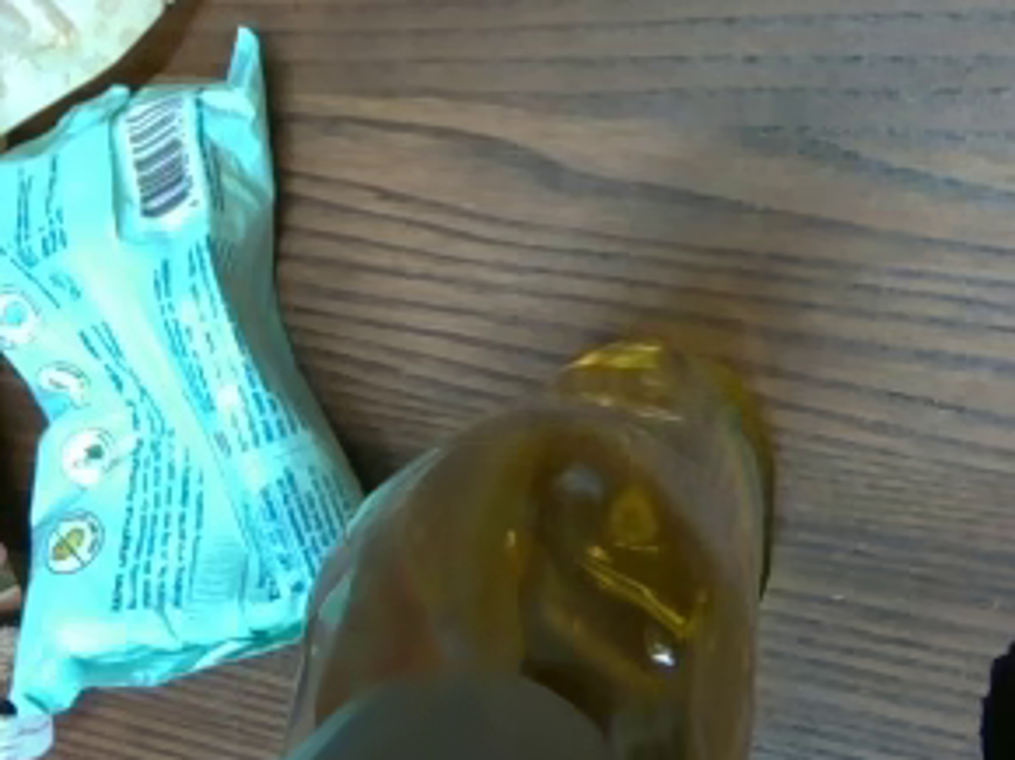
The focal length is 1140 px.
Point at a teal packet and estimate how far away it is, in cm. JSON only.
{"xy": [103, 243], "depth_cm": 21.3}
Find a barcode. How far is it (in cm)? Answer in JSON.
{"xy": [155, 124], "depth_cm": 22.1}
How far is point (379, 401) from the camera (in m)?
0.237
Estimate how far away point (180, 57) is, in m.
0.247
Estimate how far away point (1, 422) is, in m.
0.258
